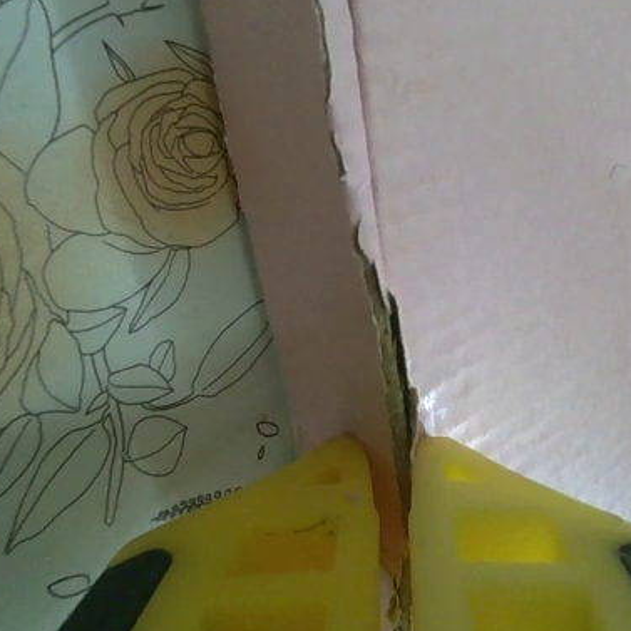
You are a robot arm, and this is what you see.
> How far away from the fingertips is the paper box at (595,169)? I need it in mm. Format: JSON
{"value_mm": 62}
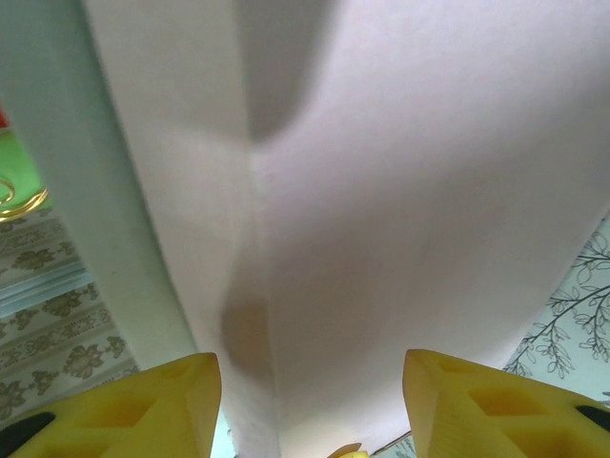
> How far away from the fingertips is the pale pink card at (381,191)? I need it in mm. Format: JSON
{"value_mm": 49}
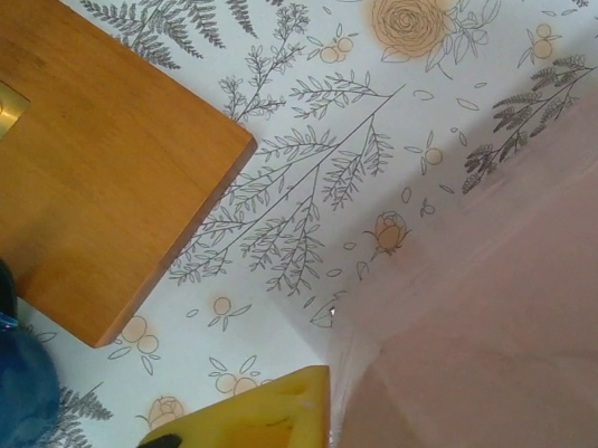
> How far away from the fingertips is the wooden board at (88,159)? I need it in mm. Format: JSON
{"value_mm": 170}
